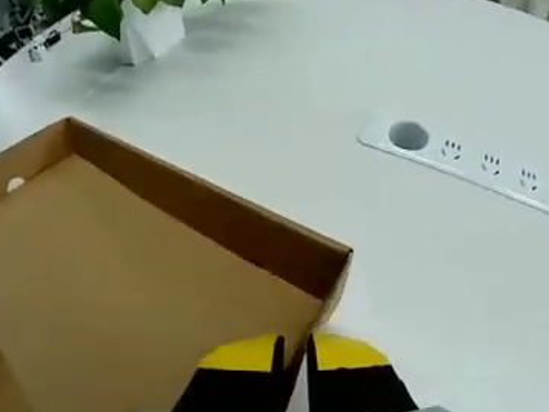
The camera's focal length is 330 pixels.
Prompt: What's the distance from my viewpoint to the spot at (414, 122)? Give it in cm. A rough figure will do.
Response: The spot at (414, 122) sits about 30 cm away.

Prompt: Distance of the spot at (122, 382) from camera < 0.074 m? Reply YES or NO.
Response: NO

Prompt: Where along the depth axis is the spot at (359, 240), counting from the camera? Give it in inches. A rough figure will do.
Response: Estimated at 9 in.

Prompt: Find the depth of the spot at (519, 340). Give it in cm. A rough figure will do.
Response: About 16 cm.

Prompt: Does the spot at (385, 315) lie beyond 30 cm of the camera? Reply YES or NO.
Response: NO

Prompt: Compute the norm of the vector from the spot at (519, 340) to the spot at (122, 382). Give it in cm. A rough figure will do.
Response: Around 25 cm.

